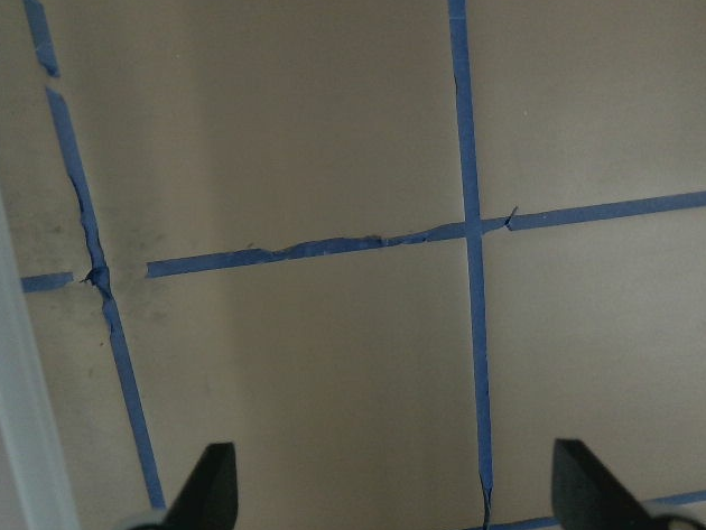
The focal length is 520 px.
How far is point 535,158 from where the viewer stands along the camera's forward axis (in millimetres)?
326

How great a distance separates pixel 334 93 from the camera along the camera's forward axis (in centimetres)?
30.8

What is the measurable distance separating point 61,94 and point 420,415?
1.005 ft

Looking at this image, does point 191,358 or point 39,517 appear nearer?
point 191,358

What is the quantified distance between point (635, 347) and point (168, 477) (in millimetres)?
344

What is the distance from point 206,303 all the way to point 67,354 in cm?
9.8

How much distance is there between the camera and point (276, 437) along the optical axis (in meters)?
0.365

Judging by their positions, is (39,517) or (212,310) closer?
(212,310)

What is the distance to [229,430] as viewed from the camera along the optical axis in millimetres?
362

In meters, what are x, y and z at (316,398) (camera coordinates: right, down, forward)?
(-0.025, 0.092, 0.360)

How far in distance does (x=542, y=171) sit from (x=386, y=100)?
0.110 m

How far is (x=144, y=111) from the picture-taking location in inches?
11.97

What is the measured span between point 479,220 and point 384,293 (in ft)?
0.254

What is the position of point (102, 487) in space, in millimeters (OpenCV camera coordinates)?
(-177, 158, 367)

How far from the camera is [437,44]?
305 millimetres

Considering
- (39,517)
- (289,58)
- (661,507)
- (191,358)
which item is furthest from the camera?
(661,507)

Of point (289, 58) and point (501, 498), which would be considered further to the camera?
point (501, 498)

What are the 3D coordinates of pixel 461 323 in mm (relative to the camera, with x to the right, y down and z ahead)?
(74, 40, 352)

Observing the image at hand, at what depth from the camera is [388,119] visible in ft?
1.030

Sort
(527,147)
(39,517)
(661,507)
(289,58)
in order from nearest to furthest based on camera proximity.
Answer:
(289,58)
(527,147)
(39,517)
(661,507)

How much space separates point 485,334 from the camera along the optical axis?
0.355 m

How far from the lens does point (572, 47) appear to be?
1.017 ft

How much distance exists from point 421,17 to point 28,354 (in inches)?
12.79
